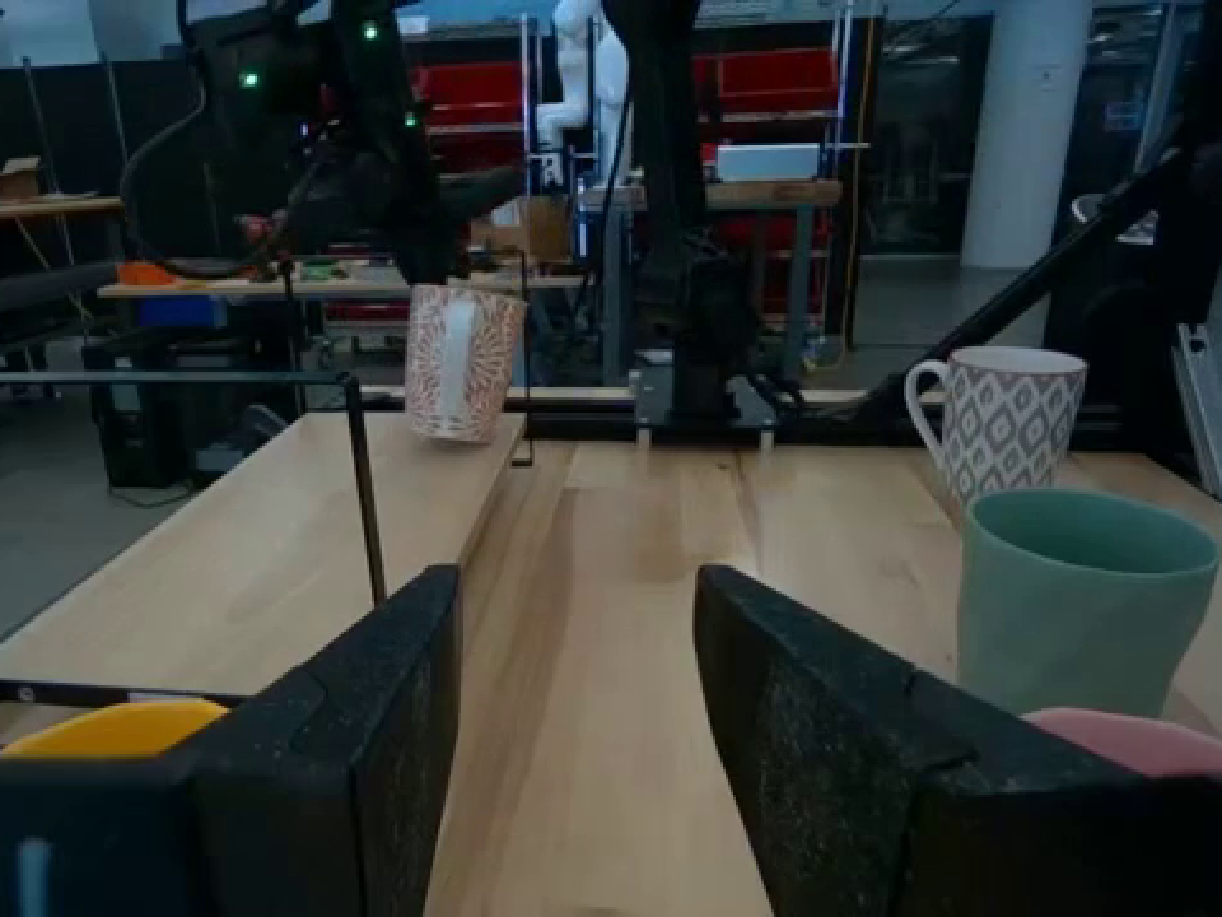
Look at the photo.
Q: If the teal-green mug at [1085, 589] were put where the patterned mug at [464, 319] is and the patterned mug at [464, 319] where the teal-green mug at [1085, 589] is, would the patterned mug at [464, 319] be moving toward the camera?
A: yes
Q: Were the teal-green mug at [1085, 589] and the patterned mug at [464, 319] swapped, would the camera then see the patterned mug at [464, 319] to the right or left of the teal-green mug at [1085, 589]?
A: right
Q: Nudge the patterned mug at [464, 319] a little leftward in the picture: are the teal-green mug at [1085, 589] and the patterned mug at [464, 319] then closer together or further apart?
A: further apart
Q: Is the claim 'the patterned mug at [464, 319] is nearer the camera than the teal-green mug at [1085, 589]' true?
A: no
